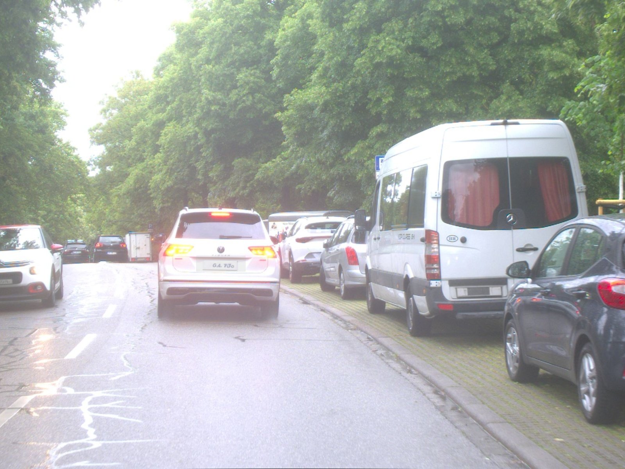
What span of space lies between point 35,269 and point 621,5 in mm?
13344

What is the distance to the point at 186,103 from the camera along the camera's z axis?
73289 mm

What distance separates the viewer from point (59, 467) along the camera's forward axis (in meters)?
8.11

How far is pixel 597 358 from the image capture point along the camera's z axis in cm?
931

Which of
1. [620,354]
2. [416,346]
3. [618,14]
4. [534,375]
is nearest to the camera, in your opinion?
[620,354]

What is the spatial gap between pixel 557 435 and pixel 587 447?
55 centimetres

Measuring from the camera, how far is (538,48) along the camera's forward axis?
3823 centimetres

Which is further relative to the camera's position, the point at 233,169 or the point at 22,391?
the point at 233,169

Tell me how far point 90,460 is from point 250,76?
178 ft

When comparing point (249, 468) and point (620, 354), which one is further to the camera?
point (620, 354)

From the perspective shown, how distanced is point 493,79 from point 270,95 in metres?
22.3

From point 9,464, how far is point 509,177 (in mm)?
8569

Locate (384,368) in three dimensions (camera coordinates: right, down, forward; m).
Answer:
(0.74, 1.37, 13.77)

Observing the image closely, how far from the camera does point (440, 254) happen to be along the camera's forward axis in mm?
15269

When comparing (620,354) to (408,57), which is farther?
(408,57)

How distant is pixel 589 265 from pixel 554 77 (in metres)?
28.7

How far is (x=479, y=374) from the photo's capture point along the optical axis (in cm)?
1309

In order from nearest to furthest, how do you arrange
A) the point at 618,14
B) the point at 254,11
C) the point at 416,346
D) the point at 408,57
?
the point at 618,14 < the point at 416,346 < the point at 408,57 < the point at 254,11

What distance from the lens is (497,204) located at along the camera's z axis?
1537cm

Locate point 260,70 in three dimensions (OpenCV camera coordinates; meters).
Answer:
(-2.43, -7.66, 62.69)

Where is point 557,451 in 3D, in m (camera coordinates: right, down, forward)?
(1.60, 1.41, 8.79)

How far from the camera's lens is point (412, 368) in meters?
13.9

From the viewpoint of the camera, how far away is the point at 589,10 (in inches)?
536
